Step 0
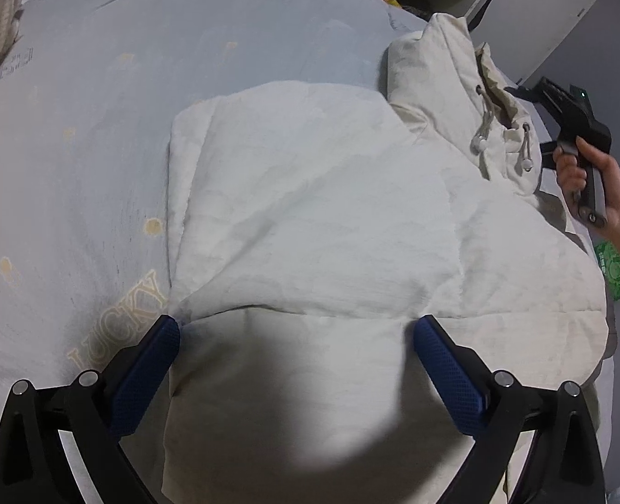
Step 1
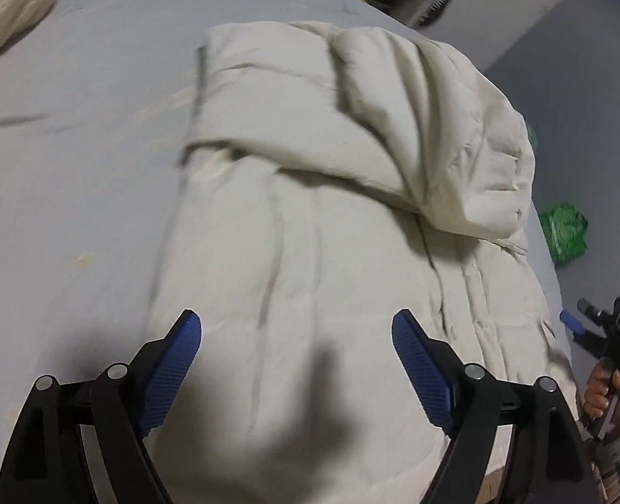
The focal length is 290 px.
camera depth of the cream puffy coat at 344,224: 214 mm
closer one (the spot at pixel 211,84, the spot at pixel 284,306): the spot at pixel 284,306
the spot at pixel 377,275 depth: 208 mm
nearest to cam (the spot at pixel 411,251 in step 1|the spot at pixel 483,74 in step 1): the spot at pixel 411,251 in step 1
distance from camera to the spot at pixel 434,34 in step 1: 1471 mm
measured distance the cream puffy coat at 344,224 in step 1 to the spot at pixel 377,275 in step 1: 45 mm
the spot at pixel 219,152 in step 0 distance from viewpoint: 143 mm
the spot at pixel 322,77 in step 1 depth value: 227 mm
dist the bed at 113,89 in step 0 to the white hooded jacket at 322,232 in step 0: 218 mm
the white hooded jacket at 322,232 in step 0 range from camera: 134 mm
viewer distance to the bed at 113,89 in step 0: 170 mm
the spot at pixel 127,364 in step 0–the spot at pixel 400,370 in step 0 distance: 105 mm
